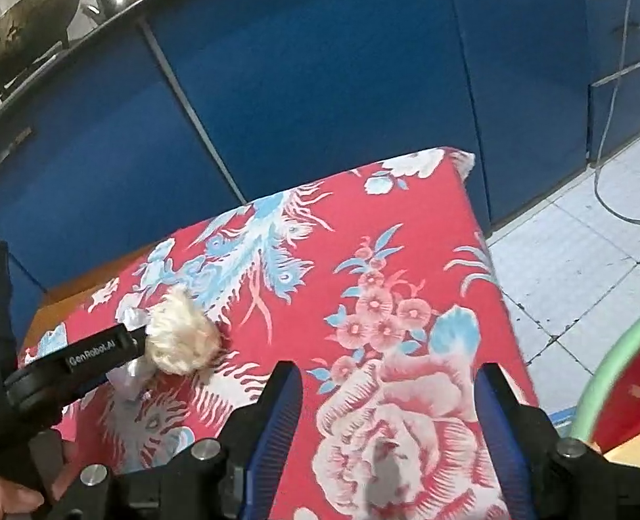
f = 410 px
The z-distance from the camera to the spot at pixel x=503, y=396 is 9.2 cm.
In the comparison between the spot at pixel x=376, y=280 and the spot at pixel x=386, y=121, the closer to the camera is the spot at pixel x=376, y=280.
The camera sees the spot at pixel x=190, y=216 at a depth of 63.3 cm.
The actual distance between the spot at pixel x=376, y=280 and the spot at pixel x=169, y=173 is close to 44.5 cm.
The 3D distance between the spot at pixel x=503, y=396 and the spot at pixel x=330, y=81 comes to 59.0 cm.
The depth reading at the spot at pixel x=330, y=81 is 59.0 cm.
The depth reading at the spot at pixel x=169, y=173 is 58.1 cm.
